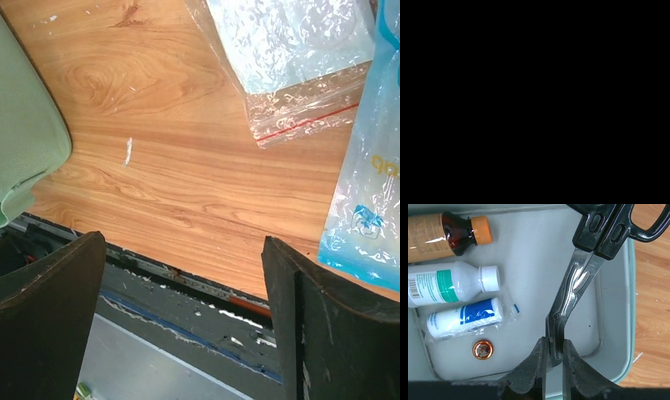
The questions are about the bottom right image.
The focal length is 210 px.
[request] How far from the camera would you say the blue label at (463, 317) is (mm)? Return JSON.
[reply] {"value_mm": 234}
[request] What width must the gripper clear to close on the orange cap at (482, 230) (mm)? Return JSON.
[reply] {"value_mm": 17}
